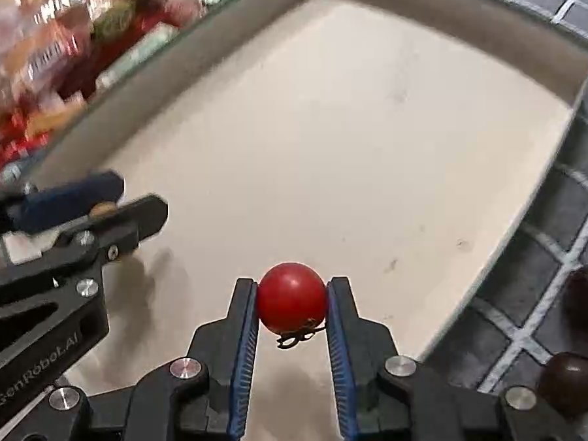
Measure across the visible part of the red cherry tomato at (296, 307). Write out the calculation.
Actual span ≈ 2.4 cm
Edge pixels: (270, 268), (313, 333)
Span in pixels = sqrt((313 - 270)^2 + (333 - 268)^2) = 78 px
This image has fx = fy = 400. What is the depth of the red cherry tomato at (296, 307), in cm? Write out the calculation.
Distance = focal length * actual span / span in pixels = 400 * 2.4 / 78 = 12.3 cm
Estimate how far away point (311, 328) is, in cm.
11.6
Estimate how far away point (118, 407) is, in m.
0.070
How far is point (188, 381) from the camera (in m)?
0.074
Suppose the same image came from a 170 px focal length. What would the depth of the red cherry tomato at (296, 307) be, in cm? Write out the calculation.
Distance = focal length * actual span / span in pixels = 170 * 2.4 / 78 = 5.2 cm
